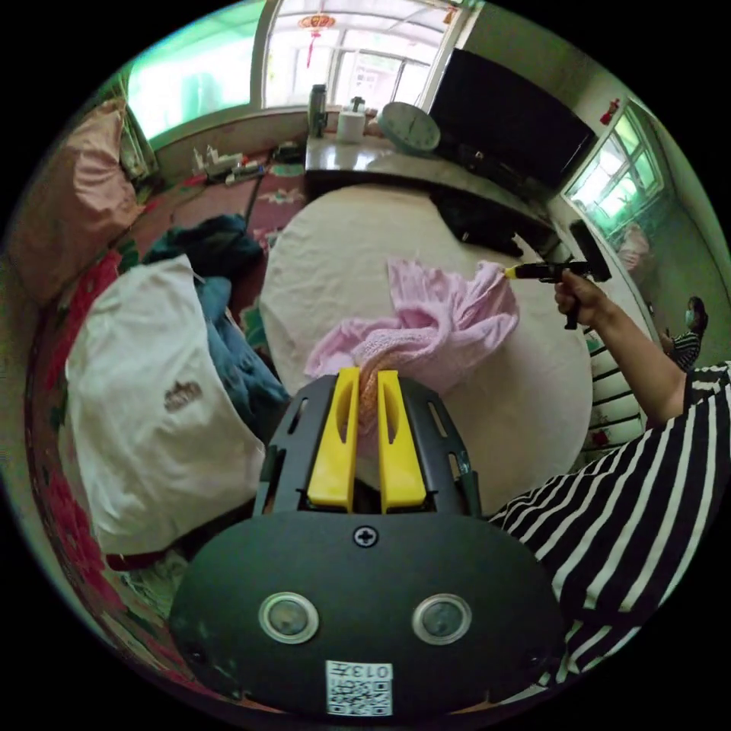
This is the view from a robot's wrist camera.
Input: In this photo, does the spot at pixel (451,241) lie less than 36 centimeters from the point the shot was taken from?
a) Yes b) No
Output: b)
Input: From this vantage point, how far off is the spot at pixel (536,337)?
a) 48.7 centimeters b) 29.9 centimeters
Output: a)
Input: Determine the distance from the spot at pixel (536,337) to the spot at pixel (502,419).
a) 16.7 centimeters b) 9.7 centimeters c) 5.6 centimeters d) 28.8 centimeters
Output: d)
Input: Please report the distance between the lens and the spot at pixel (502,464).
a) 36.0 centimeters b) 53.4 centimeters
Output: a)
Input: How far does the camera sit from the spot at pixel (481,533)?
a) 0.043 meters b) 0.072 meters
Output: a)
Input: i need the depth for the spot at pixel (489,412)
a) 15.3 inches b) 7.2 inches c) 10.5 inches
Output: a)
